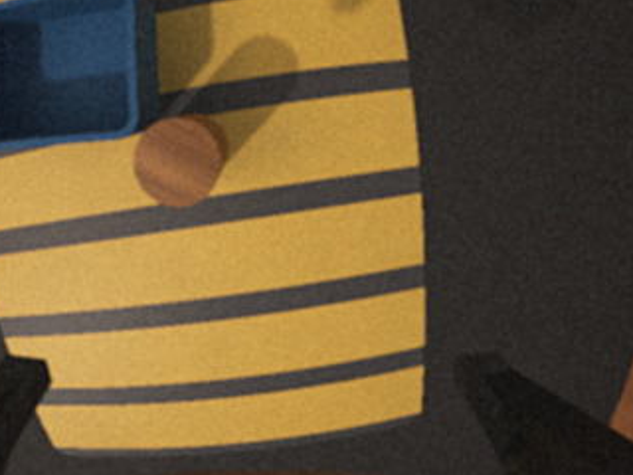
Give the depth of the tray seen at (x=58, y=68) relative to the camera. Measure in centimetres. 17.9 cm.
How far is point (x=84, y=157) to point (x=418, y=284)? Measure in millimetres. 196 mm.
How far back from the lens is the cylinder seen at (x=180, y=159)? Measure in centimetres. 15.4 cm.
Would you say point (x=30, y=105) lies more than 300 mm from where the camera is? No.
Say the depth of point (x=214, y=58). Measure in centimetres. 19.3 cm.
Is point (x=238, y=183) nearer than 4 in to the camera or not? No.
